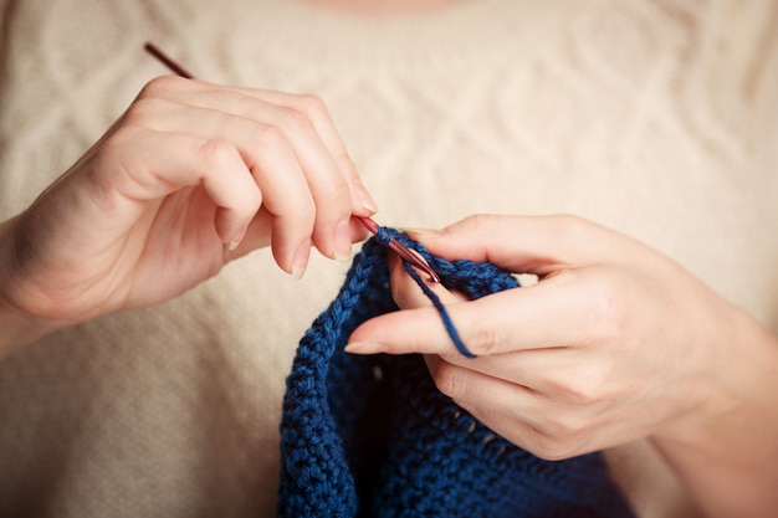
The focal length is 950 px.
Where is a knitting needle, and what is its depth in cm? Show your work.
Location: (366, 221)
Edges: (144, 45), (438, 281)
Span in pixels = sqrt((438 - 144)^2 + (281 - 45)^2) = 377 px
True span ≈ 13.5 cm
Depth = focal length * true span / span in pixels = 950 * 13.5 / 377 = 34.0 cm
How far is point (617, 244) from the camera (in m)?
0.367
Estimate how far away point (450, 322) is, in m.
0.317
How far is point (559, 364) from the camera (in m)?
0.338
